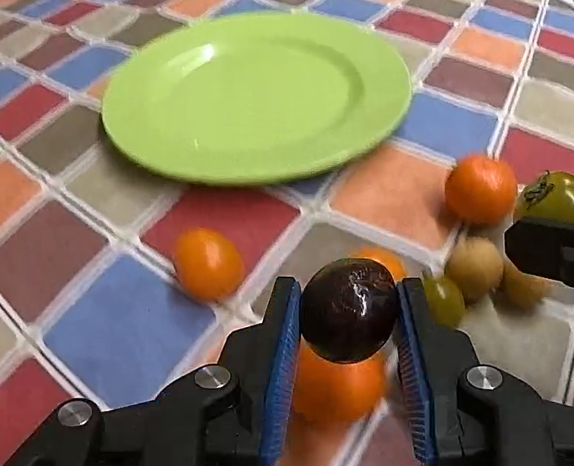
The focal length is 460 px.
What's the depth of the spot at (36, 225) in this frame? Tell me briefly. Roughly 25.2 cm.
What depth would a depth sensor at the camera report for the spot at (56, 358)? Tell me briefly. Approximately 19.7 cm.
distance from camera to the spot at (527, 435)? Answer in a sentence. The depth is 6.4 cm.
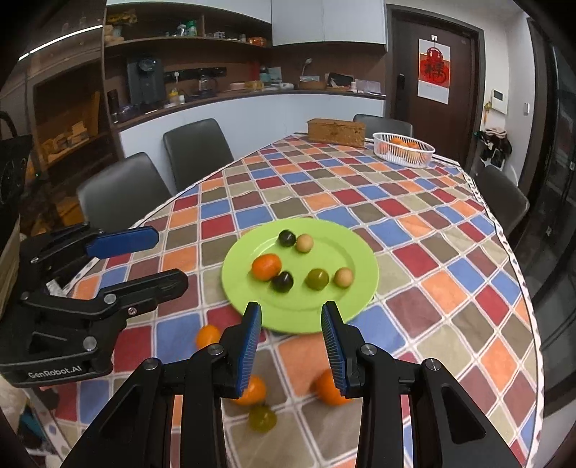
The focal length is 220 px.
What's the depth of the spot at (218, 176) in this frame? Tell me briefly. Roughly 63.2 cm.
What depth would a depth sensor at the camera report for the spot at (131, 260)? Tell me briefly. Approximately 35.1 cm.
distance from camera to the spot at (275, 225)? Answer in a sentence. The depth is 38.1 cm.
